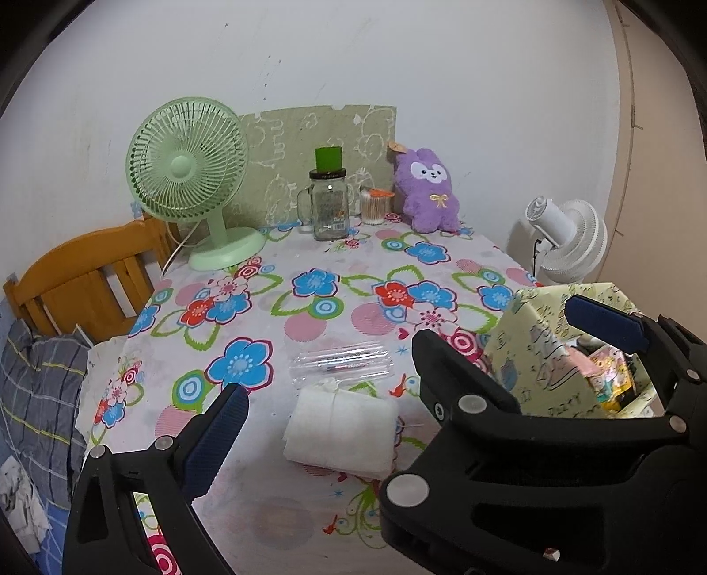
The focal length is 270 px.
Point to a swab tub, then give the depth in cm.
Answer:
[375,205], 56.9 cm

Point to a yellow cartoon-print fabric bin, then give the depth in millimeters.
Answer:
[530, 349], 196 millimeters

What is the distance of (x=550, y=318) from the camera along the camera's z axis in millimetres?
238

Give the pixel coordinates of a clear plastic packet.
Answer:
(343, 365)

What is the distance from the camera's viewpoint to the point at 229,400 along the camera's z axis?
94mm

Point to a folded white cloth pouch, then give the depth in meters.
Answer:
(340, 429), 0.203 meters

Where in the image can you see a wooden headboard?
(88, 282)

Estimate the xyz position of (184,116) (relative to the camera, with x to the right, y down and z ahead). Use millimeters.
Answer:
(-250, -281, 261)

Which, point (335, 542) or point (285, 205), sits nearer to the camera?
point (335, 542)

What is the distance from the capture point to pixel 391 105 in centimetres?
50.2

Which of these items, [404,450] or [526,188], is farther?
[526,188]

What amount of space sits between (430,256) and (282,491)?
428 millimetres

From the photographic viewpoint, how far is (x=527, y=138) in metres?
0.592

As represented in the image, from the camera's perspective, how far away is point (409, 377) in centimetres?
27.0

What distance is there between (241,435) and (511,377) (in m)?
0.259

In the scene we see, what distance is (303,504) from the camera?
0.557 ft

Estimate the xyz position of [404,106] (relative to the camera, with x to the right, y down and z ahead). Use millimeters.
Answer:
(113, -480, 508)

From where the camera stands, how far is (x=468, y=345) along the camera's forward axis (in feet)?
0.990

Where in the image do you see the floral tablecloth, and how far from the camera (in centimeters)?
(318,319), 34.4 centimeters

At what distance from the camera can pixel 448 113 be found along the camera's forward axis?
53.1 centimetres

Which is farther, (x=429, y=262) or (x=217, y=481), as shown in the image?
(x=429, y=262)

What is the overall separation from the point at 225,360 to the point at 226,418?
22.7 cm

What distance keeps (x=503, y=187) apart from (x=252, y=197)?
716mm
